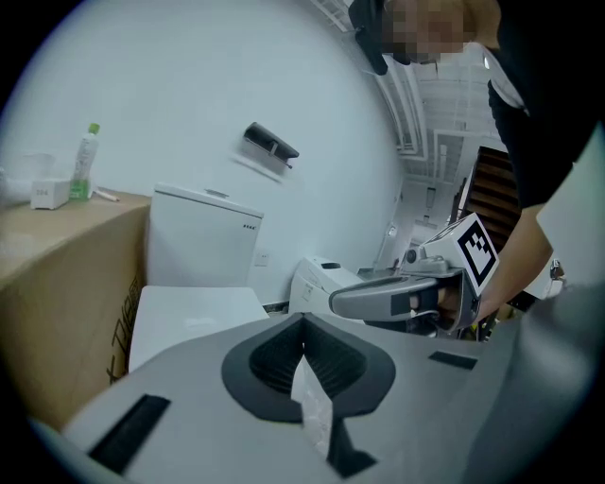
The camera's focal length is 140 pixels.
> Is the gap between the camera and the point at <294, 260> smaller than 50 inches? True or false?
True
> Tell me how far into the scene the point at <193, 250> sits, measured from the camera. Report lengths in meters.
0.373 meters
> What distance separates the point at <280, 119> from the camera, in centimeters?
64.0 centimeters
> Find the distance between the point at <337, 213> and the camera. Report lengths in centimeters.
123.5 centimeters
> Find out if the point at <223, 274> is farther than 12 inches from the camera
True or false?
True
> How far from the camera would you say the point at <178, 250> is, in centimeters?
34.3 centimeters
